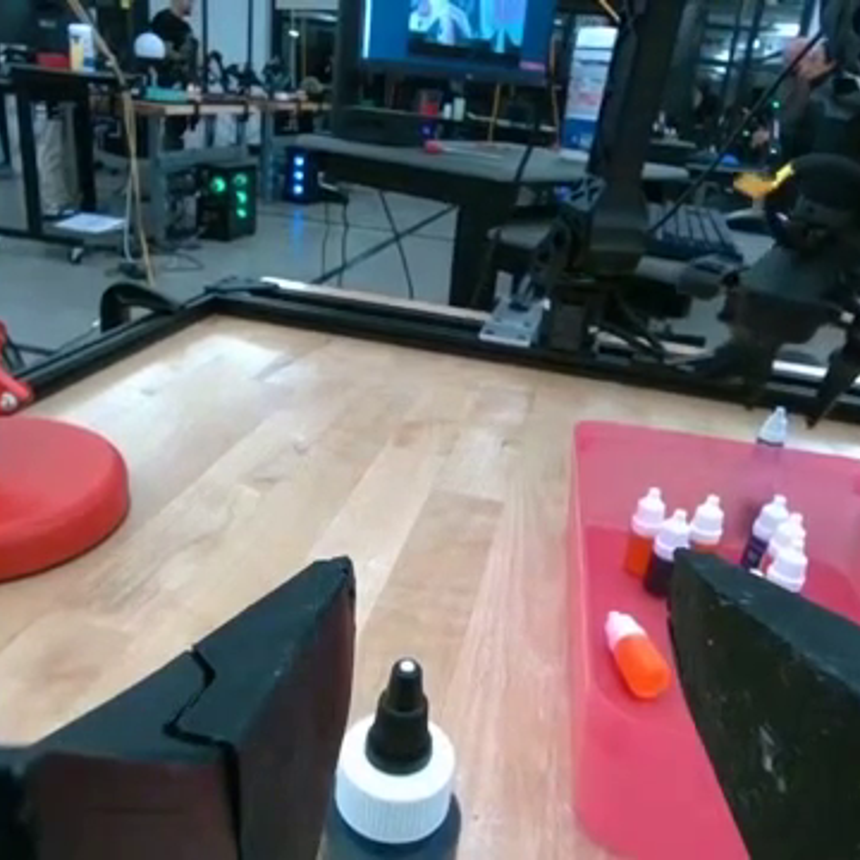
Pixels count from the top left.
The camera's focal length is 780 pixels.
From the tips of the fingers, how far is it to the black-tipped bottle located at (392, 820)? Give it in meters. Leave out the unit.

0.096

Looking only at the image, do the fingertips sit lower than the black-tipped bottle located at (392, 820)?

no

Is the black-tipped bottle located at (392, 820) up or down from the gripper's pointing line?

down

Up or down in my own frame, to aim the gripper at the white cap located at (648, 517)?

down

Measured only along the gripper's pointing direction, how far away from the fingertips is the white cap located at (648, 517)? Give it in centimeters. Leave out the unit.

29.8

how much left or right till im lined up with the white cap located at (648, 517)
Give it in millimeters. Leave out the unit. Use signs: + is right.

109

